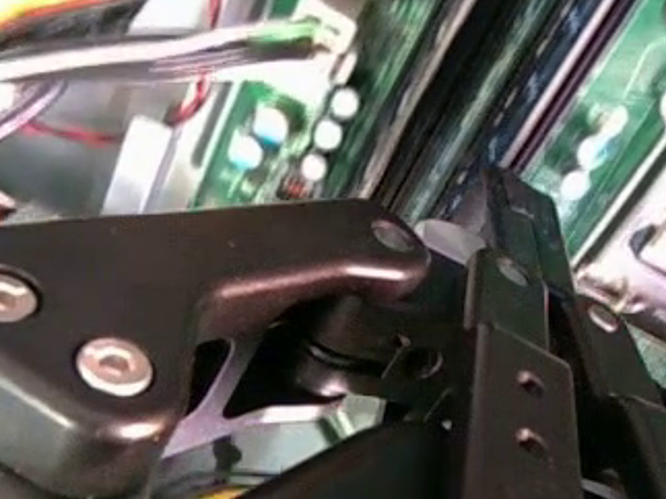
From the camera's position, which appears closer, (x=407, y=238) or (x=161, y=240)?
(x=161, y=240)

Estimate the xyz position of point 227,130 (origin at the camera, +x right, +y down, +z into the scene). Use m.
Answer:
(-0.025, -0.029, 0.204)

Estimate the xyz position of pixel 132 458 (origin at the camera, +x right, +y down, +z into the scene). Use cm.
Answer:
(-1.8, 1.9, 7.5)

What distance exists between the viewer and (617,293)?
20.1cm

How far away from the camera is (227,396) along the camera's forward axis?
0.350 ft

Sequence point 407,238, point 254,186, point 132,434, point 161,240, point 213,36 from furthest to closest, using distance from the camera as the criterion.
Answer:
point 254,186, point 213,36, point 407,238, point 161,240, point 132,434

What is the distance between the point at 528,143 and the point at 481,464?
0.121m

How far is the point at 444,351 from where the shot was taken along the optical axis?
4.34 inches

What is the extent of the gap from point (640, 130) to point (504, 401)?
114 millimetres

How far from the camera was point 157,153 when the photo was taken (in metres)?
0.214

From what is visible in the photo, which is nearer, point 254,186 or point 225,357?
point 225,357

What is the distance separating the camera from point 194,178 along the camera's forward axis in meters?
0.221

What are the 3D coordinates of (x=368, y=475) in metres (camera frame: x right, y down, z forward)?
(0.004, 0.022, 0.080)

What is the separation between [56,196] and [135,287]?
6.29 inches

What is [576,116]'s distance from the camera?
0.182 meters

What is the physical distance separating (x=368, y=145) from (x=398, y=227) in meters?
0.063

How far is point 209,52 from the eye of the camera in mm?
147

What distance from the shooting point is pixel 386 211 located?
12.6 cm

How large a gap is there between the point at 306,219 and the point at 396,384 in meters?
0.026

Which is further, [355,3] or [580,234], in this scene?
[580,234]

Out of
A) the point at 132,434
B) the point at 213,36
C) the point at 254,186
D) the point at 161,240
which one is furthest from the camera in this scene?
the point at 254,186

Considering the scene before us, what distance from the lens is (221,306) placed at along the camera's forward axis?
0.095 metres
